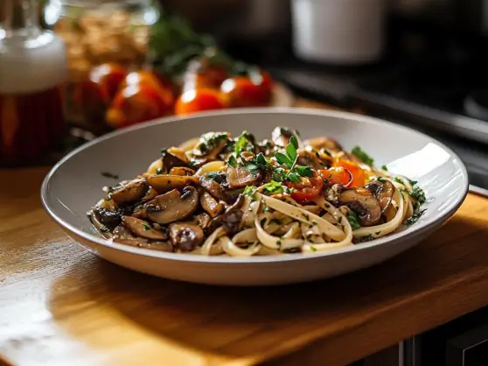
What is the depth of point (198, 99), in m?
1.233
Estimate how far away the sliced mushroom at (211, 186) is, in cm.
96.4
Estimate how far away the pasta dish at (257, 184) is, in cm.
95.4
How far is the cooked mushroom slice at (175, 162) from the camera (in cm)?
101.0
